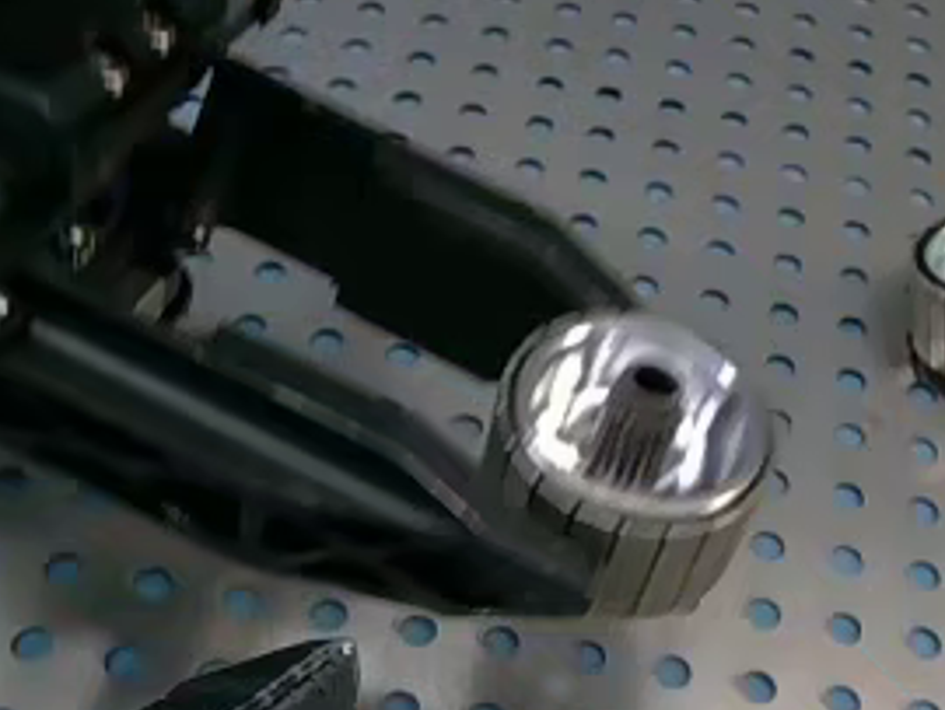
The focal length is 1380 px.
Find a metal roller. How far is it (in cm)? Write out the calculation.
Location: (624, 431)
Edges: (543, 333), (725, 564)
Apparent size = √((725 − 543)² + (564 − 333)²) = 294 px
Actual size ≈ 3.6 cm
Distance from the camera = focal length × actual size ÷ apparent size = 1380 × 3.6 ÷ 294 = 16.9 cm
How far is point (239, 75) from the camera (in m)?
0.189
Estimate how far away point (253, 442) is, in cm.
14.9
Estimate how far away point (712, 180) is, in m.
0.308
